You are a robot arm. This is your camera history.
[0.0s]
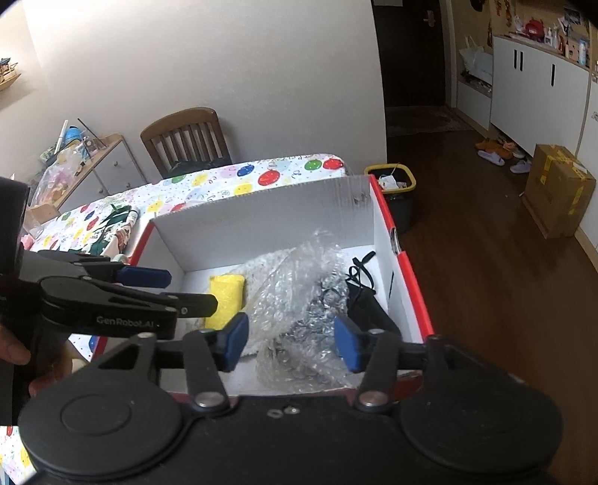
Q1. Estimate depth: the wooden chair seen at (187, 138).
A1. 117.4 cm

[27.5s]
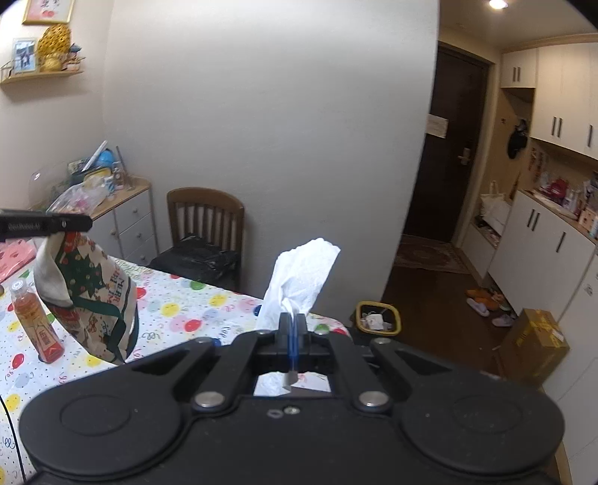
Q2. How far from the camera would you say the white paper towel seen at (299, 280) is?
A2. 16.5 cm

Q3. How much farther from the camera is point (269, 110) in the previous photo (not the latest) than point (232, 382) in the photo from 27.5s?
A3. 104.3 cm

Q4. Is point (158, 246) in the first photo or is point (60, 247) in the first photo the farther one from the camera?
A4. point (60, 247) in the first photo

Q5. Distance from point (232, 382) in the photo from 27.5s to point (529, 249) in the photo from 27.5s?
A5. 223.2 cm

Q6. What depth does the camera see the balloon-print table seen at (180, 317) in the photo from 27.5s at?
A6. 56.9 cm

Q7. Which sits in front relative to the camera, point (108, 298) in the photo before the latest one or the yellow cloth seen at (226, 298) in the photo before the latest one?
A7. point (108, 298) in the photo before the latest one

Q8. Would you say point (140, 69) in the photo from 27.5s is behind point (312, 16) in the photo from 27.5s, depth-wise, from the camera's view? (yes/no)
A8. yes

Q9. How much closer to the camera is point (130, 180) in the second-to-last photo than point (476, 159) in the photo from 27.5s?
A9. 105.0 cm

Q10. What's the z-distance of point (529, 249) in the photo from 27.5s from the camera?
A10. 147.7 cm

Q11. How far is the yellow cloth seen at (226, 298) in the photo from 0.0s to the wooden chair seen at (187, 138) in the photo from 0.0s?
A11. 114.6 cm

